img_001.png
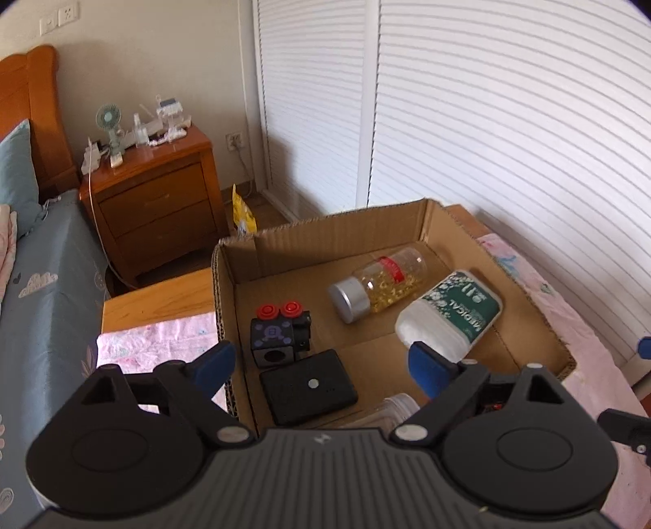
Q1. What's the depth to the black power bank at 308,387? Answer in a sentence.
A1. The black power bank at 308,387 is at a depth of 227 millimetres.

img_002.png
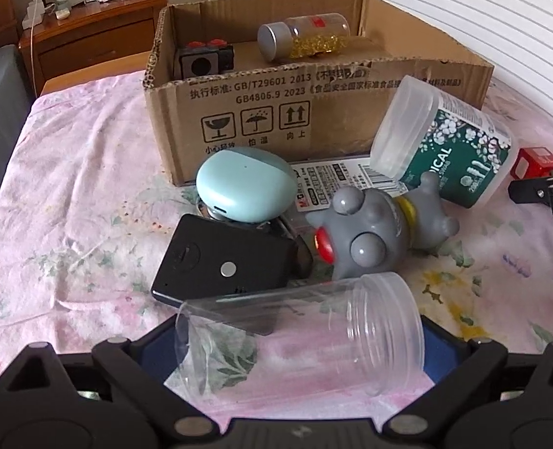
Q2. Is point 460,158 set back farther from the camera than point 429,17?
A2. No

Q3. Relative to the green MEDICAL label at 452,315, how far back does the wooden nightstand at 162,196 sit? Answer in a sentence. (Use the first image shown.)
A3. Subtracting the depth of the green MEDICAL label at 452,315 from that of the wooden nightstand at 162,196 gives 661 millimetres.

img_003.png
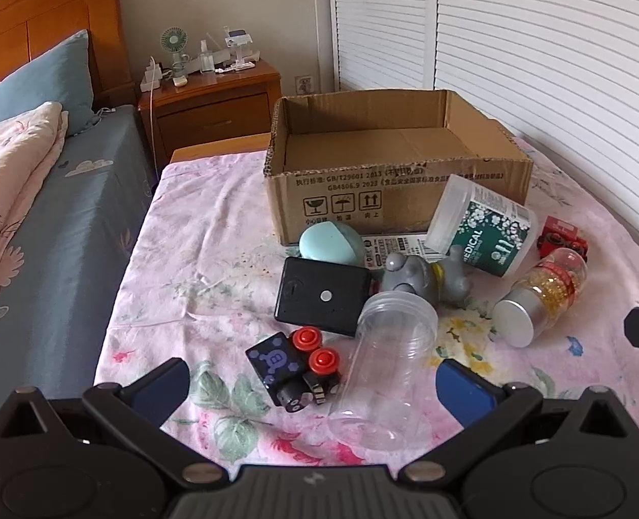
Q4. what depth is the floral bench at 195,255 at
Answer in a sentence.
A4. From where the picture was taken, the floral bench at 195,255 is about 360 millimetres away.

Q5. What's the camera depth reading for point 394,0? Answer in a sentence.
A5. The photo places point 394,0 at a depth of 920 millimetres.

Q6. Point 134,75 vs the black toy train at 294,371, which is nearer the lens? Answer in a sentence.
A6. Between point 134,75 and the black toy train at 294,371, the one that comes first in depth is the black toy train at 294,371.

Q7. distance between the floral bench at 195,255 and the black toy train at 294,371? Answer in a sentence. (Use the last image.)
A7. Taking depth into account, the floral bench at 195,255 and the black toy train at 294,371 are 187 millimetres apart.

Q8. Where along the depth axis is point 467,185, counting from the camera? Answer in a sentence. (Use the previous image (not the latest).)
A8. Seen from the camera, point 467,185 lies at a depth of 210 millimetres.

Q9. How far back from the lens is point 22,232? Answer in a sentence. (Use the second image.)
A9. Point 22,232 has a depth from the camera of 219 millimetres.

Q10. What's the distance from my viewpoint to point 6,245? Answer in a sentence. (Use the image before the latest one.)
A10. The photo places point 6,245 at a depth of 211 millimetres.

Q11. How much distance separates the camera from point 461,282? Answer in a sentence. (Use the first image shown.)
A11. In camera coordinates, point 461,282 has a depth of 253 millimetres.

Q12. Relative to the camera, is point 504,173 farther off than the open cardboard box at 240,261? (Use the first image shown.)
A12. Yes

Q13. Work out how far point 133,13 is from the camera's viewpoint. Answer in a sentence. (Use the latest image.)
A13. As far as I can tell, point 133,13 is 1108 millimetres from the camera.

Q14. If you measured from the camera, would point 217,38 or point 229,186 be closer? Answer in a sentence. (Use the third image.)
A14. Checking point 217,38 against point 229,186, the one with less depth is point 229,186.

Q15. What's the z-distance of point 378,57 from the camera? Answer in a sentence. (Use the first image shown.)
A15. The distance between the lens and point 378,57 is 549 millimetres.

